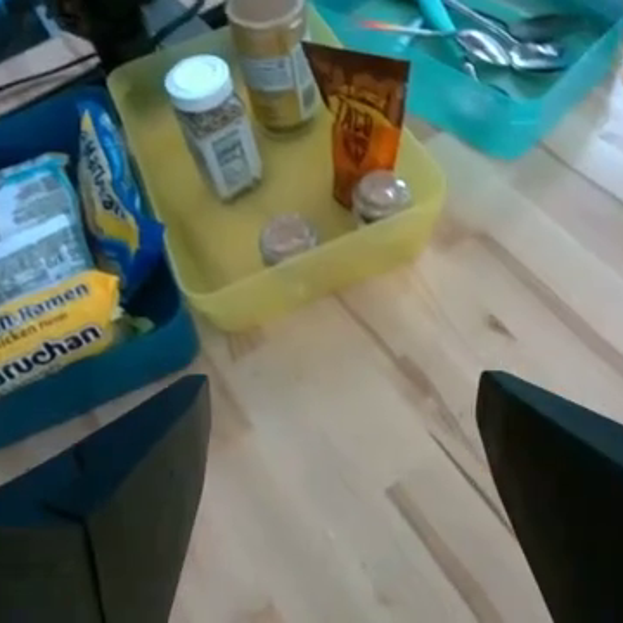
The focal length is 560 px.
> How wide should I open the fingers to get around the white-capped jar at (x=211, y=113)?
4.7 centimeters
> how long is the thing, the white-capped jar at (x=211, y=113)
10.7 centimeters
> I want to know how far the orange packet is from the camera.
36.1 centimeters
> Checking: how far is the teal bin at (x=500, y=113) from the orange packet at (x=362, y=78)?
12.0 centimeters
